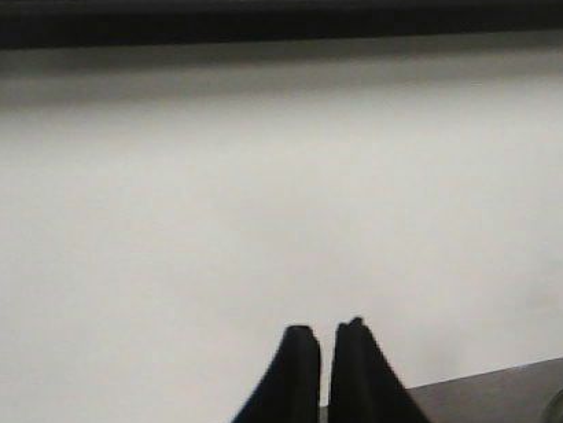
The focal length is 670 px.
1. Work out how far the spot at pixel column 199, row 304 is from the spot at pixel column 453, row 146. (in cm) Answer in a sentence.
The vector from the spot at pixel column 199, row 304 to the spot at pixel column 453, row 146 has a length of 20.9 cm.
2. How big is the depth gap between the spot at pixel column 516, row 370 and the spot at pixel column 33, row 289? (in cm) Answer in a sentence.
The extra depth of the spot at pixel column 516, row 370 over the spot at pixel column 33, row 289 is 13.7 cm.
3. Is the spot at pixel column 446, row 323 nearer the camera than the spot at pixel column 136, row 117 is?
Nope.
4. Please compute the straight-line distance between the spot at pixel column 136, row 117 and the spot at pixel column 516, row 370. (in cm) Answer in a sentence.
The direct distance between the spot at pixel column 136, row 117 and the spot at pixel column 516, row 370 works out to 37.8 cm.
5. Measure the straight-line distance from the spot at pixel column 56, row 0 to the spot at pixel column 446, row 323. (in cm) Answer in a sentence.
distance from the spot at pixel column 56, row 0 to the spot at pixel column 446, row 323 is roughly 37.3 cm
